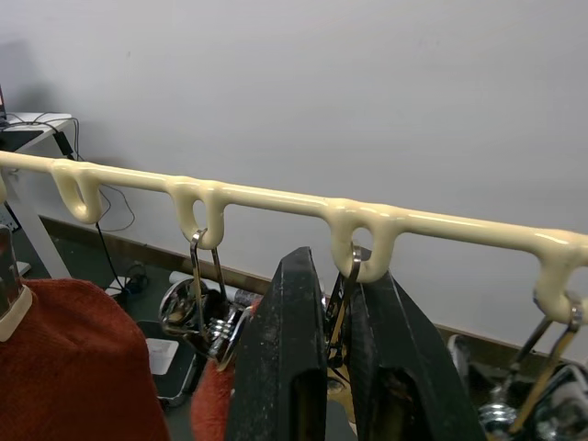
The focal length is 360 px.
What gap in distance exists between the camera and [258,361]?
6.3 centimetres

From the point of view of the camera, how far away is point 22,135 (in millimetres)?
876

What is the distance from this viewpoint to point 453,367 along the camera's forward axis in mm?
63

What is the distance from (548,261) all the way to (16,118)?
3.888ft

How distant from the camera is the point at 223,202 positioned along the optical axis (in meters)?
0.090

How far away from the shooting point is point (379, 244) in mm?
76

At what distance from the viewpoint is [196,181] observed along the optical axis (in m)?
0.091

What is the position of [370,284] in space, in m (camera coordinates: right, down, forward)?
(0.017, 0.015, 0.078)

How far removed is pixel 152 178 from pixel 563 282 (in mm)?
99

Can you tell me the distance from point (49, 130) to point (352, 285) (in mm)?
1044

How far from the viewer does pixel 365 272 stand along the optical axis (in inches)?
3.09

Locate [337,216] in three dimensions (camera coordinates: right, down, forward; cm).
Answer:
(1.0, 0.0, 7.8)

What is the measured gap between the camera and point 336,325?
84 millimetres
